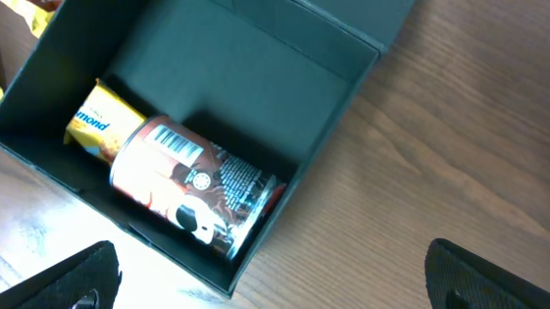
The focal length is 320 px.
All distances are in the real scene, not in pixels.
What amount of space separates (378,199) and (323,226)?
0.173 feet

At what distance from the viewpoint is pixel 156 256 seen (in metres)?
0.275

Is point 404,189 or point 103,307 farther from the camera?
point 404,189

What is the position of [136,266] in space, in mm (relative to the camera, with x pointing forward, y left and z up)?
(275, 121, -97)

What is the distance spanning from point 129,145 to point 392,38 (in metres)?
0.183

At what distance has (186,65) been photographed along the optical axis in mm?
277

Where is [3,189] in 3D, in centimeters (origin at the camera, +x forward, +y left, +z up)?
(27.9, 24.5, -3.2)

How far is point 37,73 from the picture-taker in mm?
214

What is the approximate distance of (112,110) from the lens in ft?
0.818

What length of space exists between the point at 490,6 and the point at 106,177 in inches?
13.96

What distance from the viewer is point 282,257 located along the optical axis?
273 mm

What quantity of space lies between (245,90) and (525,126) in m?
0.241

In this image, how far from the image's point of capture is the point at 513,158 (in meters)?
0.273

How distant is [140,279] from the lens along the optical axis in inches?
10.80

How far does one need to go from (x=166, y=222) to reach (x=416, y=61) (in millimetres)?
243

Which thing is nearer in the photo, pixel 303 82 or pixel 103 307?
pixel 103 307

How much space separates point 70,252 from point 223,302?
143 mm

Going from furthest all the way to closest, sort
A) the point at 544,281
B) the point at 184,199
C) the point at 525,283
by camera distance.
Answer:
1. the point at 544,281
2. the point at 184,199
3. the point at 525,283

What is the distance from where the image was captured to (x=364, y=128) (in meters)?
0.275

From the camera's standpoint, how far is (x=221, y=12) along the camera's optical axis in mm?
277

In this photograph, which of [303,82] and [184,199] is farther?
[303,82]

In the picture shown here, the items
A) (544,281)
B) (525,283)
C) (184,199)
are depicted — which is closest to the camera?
(525,283)

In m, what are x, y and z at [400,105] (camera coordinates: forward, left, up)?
(0.275, -0.108, 0.042)
